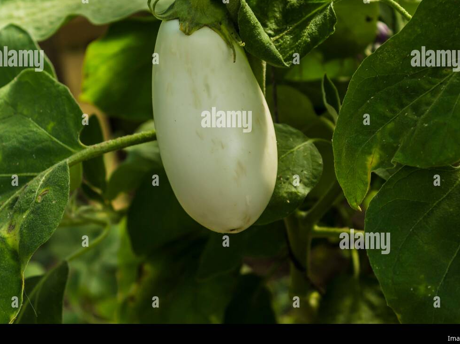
- Say whether the point at (339, 220) sits closer to the lens than the white eggplant near (212, 150) does.
= No
- Say whether the point at (454, 151) sits closer to the lens than the point at (315, 165) does.
= Yes
- What is the direct line distance between the green calyx near (199, 18) and the white eggplant near (212, 150), in centimeters? Leave out the unit.
= 6.3
- Please give distance of the point at (315, 165) from the point at (339, 220). Use centimeters. Leave out the unit.
= 22.5
- How far is it from the point at (454, 151) over to the point at (197, 10), in centimeters? Leave out the unit.
= 13.5
